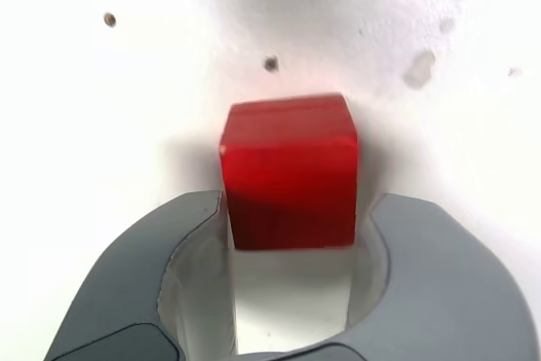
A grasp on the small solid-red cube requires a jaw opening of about 3.9 centimetres.
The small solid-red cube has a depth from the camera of 11.8 centimetres.
